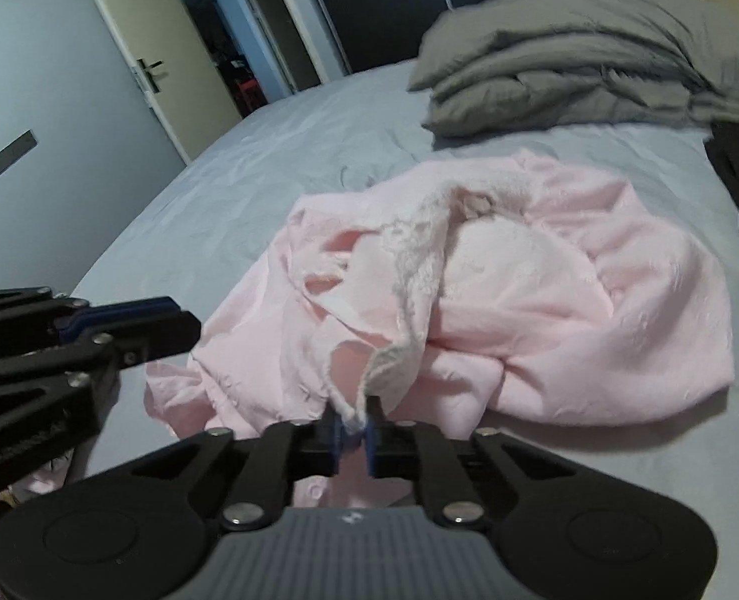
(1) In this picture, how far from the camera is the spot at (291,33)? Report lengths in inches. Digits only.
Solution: 128.9
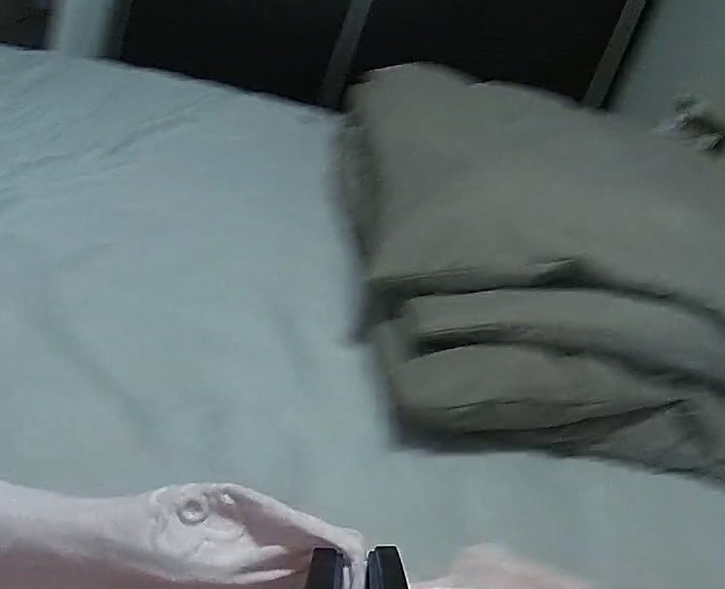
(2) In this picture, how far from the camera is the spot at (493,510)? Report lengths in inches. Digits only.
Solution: 22.7
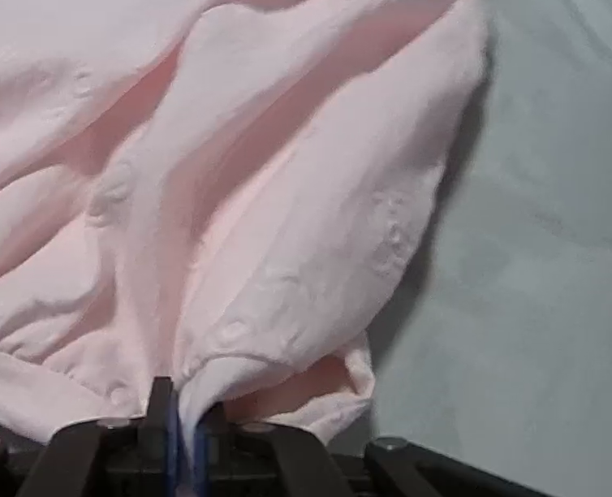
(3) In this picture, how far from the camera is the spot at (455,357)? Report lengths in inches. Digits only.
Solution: 7.7
